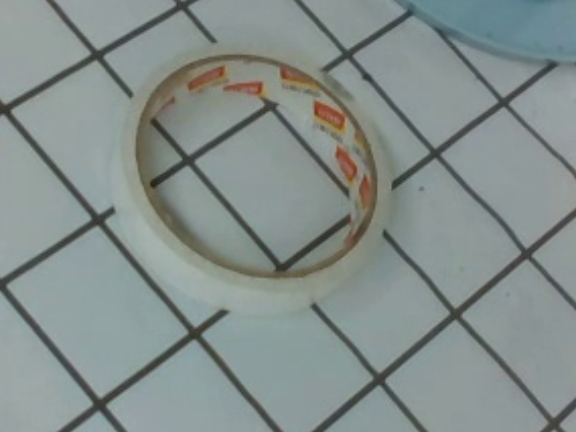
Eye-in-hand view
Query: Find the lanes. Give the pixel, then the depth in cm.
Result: The camera can't see the lanes from here.
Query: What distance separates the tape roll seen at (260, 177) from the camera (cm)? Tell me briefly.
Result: Somewhere near 41.9 cm.
